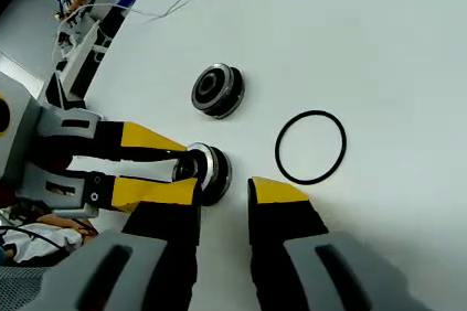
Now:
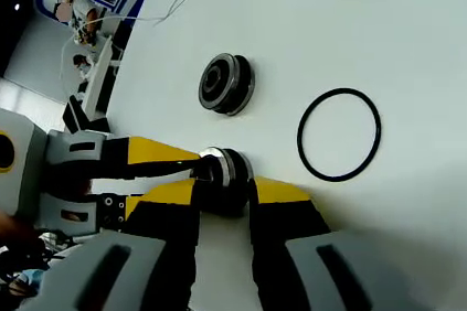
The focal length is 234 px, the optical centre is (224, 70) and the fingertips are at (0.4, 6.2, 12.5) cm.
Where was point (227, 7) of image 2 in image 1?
[228, 20]
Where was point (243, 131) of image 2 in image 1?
[228, 134]
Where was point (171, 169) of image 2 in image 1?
[159, 156]
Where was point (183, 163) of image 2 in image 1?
[171, 153]
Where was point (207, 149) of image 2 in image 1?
[194, 144]
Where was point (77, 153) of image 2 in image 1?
[70, 129]
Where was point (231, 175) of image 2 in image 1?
[214, 170]
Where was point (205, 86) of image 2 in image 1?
[200, 89]
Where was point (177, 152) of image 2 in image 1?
[167, 142]
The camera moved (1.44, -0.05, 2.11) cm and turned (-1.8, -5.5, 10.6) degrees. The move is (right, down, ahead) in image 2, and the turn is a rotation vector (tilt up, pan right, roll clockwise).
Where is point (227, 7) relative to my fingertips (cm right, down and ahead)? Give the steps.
Same point in image 1: (228, 20)
Lens distortion: too large to triangulate
Depth by eye ~ 23.5 cm
Right of the camera ~ 0.4 cm
Down from the camera ~ -6.5 cm
Offset = (right, down, depth) - fingertips = (0.4, -6.5, 23.5) - (0.4, 6.2, 12.5) = (0.0, -12.7, 11.0) cm
Between the fingers? no
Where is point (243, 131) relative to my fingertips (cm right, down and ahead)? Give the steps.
Same point in image 1: (228, 134)
Lens distortion: small
Corrected for the turn = (228, 134) rotated by (1.8, 5.5, -10.6) degrees = (261, 123)
Disparity in x = 261 - 243 = 18 px
Pixels from centre = 261 - 224 = 37 px
Depth = (focal length * move right - pixels from centre * move ahead) / disparity = (234 * 1.44 - 37 * 2.11) / 18 = (336.96 - 78.07) / 18 = 258.89 / 18 = 14.4 cm
Right of the camera = (x - centre x) * depth / focal length = (243 - 224) * 14.4 / 234 = 1.2 cm
Down from the camera = (y - centre y) * depth / focal length = (131 - 70) * 14.4 / 234 = 3.8 cm
Offset = (right, down, depth) - fingertips = (1.2, 3.8, 14.4) - (0.4, 6.2, 12.5) = (0.8, -2.4, 1.9) cm
Between the fingers? no
